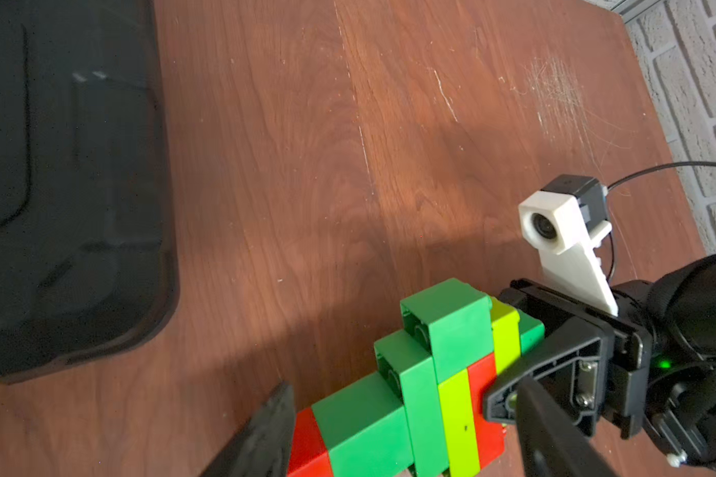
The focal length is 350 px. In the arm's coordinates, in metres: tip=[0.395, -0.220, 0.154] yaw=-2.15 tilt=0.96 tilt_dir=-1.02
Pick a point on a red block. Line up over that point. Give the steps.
Red block: at (308, 467)
Spot straight below the gripper: (289, 359)
Gap right in the picture ≈ -0.003 m
Gap up in the picture ≈ -0.035 m
Picture right, in the arm's axes = (cos(yaw), sin(yaw)) = (cos(-2.15), sin(-2.15)) = (-0.547, -0.837)
Picture up, in the arm's axes = (-sin(yaw), cos(yaw)) = (0.837, -0.547)
Move = gap right × picture right + gap up × picture up = -0.003 × (-0.547, -0.837) + (-0.035) × (0.837, -0.547) = (-0.028, 0.022) m
New position = tip + move = (0.395, -0.220) + (-0.028, 0.022) = (0.367, -0.198) m
Distance to move = √((-0.028)² + 0.022²) = 0.036 m
Lined up to begin with (within 0.02 m)? 0.036 ≥ 0.02, so no
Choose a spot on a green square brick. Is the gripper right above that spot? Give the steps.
Green square brick: at (360, 415)
Spot straight below the gripper: (289, 359)
Gap right in the picture ≈ 0.020 m
Gap up in the picture ≈ -0.020 m
Picture right, in the arm's axes = (cos(yaw), sin(yaw)) = (cos(-2.15), sin(-2.15)) = (-0.547, -0.837)
Picture up, in the arm's axes = (-sin(yaw), cos(yaw)) = (0.837, -0.547)
Move = gap right × picture right + gap up × picture up = 0.020 × (-0.547, -0.837) + (-0.020) × (0.837, -0.547) = (-0.028, -0.006) m
New position = tip + move = (0.395, -0.220) + (-0.028, -0.006) = (0.367, -0.226) m
Distance to move = √((-0.028)² + (-0.006)²) = 0.029 m
Lined up (within 0.02 m)? 0.029 ≥ 0.02, so no
